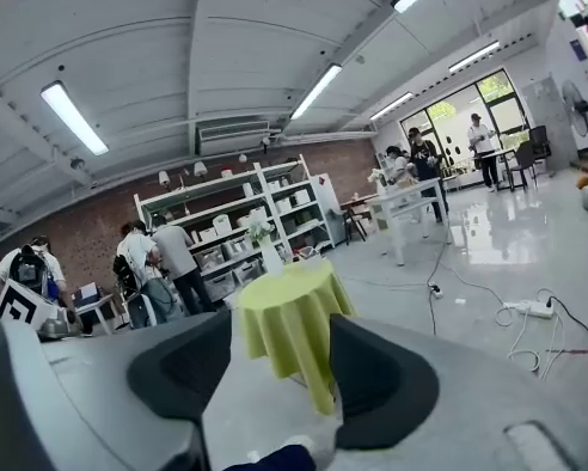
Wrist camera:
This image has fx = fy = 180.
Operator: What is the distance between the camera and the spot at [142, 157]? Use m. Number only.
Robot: 2.35
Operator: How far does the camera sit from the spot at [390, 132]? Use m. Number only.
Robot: 4.57
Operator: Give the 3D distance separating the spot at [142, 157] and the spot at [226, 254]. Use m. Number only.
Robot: 2.28
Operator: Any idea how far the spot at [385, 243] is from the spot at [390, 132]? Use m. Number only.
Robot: 3.91
